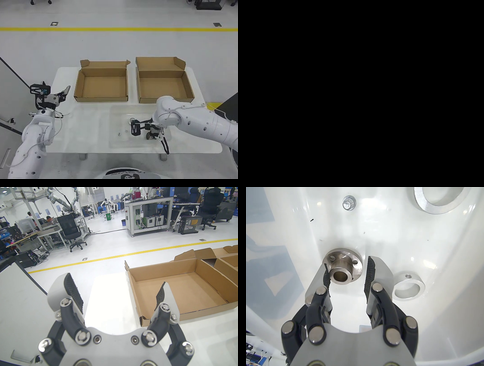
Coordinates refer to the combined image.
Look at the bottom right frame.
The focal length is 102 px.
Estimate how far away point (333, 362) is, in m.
0.048
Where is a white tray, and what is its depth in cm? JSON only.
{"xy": [437, 246], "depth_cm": 11.7}
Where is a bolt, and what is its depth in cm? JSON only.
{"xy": [349, 202], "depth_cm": 9.6}
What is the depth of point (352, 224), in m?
0.111
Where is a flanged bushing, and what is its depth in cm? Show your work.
Position in the image: (353, 258)
Edges: (335, 249), (352, 281)
Apparent span = √((352 − 335)² + (281 − 249)²) = 36 px
True span ≈ 4.6 cm
Depth = focal length × true span / apparent span = 102 × 4.6 / 36 = 13.0 cm
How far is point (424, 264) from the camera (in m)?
0.135
